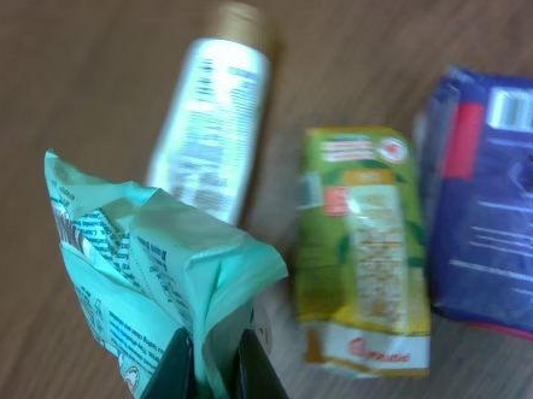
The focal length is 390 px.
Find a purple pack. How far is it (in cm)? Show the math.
Location: (511, 134)
Endpoints: (510, 77), (510, 333)
Size in pixels = 333 − 77 = 256 px
Physical size ≈ 12.2 cm
Distance from the camera = focal length × physical size ÷ size in pixels = 390 × 12.2 ÷ 256 = 18.6 cm
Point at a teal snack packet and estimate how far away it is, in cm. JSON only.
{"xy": [171, 271], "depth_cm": 9.1}
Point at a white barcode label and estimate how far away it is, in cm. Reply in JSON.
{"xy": [527, 110], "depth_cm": 18.3}
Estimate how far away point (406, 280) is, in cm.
19.3
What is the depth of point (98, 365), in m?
0.290
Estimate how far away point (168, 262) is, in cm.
9.3
